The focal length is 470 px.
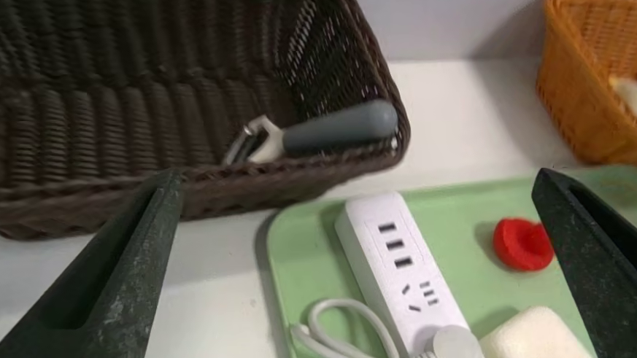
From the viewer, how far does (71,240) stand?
0.321m

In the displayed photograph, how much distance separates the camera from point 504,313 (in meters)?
0.345

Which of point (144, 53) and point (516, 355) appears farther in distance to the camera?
point (144, 53)

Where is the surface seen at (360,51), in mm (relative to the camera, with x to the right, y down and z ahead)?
(29, -90, 337)

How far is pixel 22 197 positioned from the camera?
0.750ft

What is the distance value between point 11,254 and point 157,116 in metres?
0.145

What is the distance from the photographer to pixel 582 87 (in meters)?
0.425

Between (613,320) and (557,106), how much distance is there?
437 mm

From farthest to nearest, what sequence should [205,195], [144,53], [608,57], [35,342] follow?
1. [608,57]
2. [144,53]
3. [205,195]
4. [35,342]

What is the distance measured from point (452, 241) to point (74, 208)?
0.883 feet

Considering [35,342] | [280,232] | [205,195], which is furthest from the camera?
[280,232]

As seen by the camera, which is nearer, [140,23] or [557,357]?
[557,357]

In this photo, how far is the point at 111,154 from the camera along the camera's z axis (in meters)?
0.354

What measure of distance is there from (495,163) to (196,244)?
27.5 centimetres

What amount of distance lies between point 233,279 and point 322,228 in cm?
7.7

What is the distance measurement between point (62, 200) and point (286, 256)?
0.514 feet

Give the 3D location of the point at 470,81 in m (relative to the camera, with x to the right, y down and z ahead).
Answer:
(0.159, -0.102, 0.497)

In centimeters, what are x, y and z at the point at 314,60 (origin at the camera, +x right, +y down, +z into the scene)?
(-0.3, -9.9, 39.6)

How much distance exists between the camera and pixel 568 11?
46.9cm

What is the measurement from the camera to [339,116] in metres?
0.298

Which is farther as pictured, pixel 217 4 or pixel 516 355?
pixel 217 4

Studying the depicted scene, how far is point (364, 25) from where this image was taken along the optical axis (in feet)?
1.137

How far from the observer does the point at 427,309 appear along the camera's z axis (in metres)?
0.302
